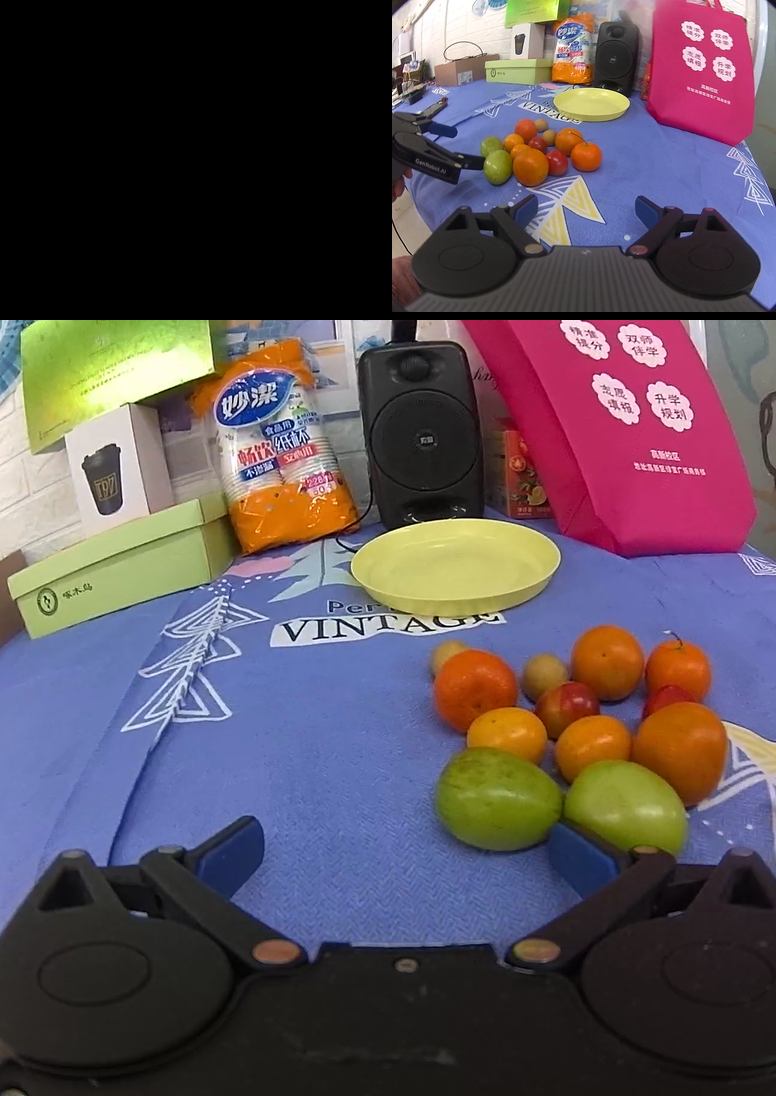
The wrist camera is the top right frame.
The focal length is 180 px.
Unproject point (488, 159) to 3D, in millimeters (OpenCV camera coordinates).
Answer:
(-127, 7, 209)

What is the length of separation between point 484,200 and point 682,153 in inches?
13.20

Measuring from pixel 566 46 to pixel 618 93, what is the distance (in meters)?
0.287

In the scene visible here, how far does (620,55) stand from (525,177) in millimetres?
459

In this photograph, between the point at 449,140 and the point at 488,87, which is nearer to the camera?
the point at 449,140

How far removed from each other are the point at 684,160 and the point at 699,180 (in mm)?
53

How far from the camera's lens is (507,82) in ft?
2.079

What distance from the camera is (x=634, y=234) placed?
0.166 meters

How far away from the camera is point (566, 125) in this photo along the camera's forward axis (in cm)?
36.9

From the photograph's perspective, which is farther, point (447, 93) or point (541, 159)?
point (447, 93)

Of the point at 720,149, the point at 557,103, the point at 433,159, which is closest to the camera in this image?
the point at 433,159

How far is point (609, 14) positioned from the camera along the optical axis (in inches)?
20.34

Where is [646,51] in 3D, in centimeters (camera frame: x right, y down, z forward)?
(22.2, -37.3, 54.7)

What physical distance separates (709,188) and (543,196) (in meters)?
0.247

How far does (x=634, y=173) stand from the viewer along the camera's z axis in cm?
25.3

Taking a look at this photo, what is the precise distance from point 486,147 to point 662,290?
26.6 centimetres

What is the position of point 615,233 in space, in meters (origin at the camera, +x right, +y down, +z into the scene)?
(0.030, 0.080, 0.167)

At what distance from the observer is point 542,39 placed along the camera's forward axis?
2.070ft

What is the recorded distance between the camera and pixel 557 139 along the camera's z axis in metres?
0.273

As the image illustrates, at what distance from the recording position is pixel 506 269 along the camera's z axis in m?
0.043

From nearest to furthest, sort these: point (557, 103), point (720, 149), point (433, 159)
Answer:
point (433, 159), point (720, 149), point (557, 103)

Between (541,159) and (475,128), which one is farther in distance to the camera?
(475,128)

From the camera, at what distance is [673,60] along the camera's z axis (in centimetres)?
36.9
